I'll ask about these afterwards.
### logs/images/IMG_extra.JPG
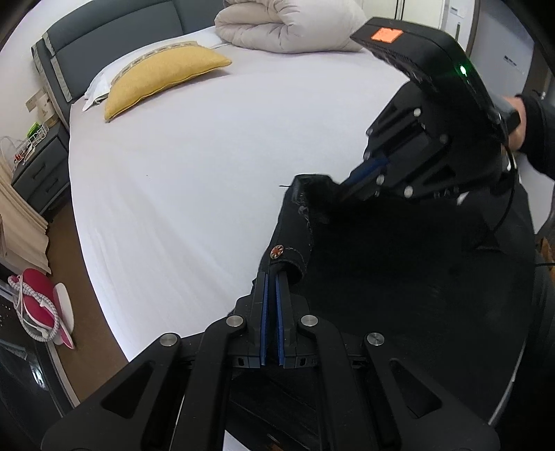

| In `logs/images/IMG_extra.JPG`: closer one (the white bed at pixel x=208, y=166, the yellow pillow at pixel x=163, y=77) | The white bed. |
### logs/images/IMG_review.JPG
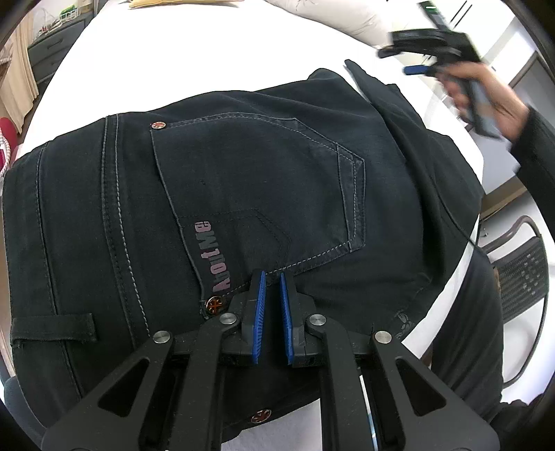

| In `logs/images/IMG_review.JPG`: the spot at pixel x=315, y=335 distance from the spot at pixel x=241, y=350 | 1 inch. |
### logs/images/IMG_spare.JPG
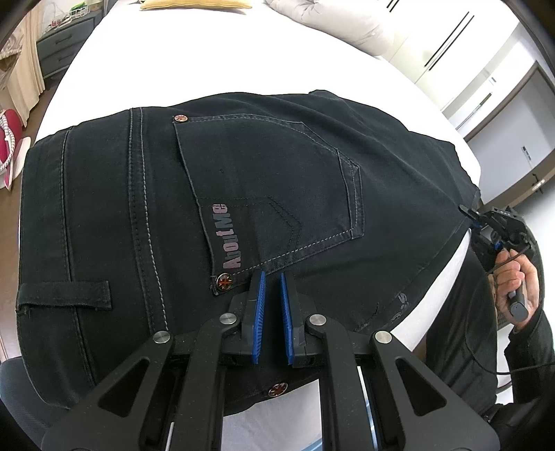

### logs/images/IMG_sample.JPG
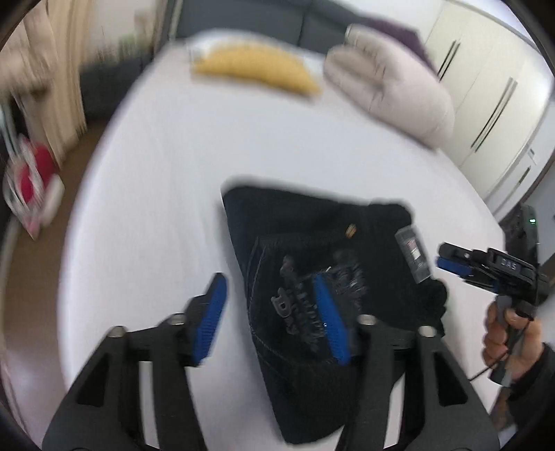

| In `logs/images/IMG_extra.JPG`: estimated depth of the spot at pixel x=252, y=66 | 22 inches. |
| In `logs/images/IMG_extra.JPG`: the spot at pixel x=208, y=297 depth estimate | 8 inches. |
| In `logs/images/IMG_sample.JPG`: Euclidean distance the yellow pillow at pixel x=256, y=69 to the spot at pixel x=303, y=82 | 5 inches. |
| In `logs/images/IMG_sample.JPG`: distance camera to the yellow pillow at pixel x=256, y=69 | 17 inches. |
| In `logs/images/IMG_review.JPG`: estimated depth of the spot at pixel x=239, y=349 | 3 inches. |
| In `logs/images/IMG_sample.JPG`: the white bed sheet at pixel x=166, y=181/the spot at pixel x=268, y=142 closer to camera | The white bed sheet at pixel x=166, y=181. |
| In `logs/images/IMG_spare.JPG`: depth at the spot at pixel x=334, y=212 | 7 inches. |
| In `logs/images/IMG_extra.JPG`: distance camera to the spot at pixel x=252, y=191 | 11 inches. |
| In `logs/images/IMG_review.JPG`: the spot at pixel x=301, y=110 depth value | 7 inches. |
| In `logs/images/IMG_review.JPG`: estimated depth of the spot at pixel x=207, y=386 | 2 inches. |
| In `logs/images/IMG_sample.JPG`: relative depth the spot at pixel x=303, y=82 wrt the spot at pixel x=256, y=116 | 5 inches. |
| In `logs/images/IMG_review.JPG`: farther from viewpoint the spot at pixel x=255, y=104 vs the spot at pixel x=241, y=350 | The spot at pixel x=255, y=104. |
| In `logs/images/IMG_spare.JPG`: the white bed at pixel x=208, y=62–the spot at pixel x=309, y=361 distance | 16 inches. |
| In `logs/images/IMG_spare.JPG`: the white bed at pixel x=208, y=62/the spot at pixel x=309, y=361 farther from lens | The white bed at pixel x=208, y=62. |
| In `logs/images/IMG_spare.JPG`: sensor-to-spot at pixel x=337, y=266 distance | 6 inches. |
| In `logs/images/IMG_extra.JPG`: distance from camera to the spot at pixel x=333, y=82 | 19 inches. |
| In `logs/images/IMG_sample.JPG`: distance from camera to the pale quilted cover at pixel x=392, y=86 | 22 inches. |
